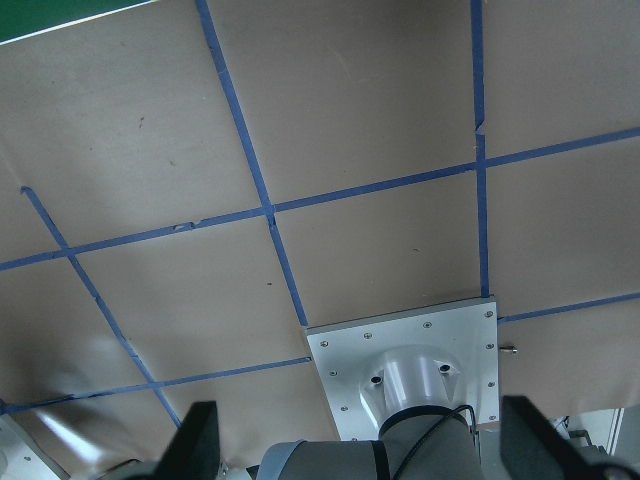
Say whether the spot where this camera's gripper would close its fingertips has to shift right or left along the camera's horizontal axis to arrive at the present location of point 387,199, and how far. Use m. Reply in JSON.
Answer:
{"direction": "right", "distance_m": 0.061}

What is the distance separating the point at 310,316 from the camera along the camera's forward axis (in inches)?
24.23

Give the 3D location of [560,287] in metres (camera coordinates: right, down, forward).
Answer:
(0.307, 0.061, 0.598)

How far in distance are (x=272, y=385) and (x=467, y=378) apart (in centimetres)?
28.5

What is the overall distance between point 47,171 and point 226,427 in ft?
1.55

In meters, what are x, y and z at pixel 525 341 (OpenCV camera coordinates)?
(0.285, 0.142, 0.651)

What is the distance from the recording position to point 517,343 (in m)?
0.65

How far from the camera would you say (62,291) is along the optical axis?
582mm

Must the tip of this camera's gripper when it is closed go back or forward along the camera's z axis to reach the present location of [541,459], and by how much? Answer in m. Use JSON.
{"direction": "back", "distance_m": 0.042}

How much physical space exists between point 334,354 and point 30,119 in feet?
1.48

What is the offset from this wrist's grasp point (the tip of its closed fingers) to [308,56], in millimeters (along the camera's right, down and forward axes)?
(-24, -229, 273)

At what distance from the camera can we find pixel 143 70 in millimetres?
437

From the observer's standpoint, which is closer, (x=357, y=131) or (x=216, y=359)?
(x=357, y=131)

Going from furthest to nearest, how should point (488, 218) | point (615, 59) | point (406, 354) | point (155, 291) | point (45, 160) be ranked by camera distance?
1. point (406, 354)
2. point (155, 291)
3. point (488, 218)
4. point (45, 160)
5. point (615, 59)

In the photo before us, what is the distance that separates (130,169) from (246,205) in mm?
127

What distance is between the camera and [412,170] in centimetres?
50.1

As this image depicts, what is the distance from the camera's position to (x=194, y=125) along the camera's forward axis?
1.535 ft

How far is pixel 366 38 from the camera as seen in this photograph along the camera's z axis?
1.399ft

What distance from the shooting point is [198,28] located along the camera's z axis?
0.42m

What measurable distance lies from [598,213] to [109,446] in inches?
31.56

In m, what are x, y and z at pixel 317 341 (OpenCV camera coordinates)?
(-0.006, 0.136, 0.625)

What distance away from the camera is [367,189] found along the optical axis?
0.51m

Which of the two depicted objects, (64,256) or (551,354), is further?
(551,354)

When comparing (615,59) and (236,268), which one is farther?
(236,268)

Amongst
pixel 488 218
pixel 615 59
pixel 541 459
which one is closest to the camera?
pixel 541 459

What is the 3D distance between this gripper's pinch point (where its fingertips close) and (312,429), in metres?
0.65

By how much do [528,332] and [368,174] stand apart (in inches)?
13.29
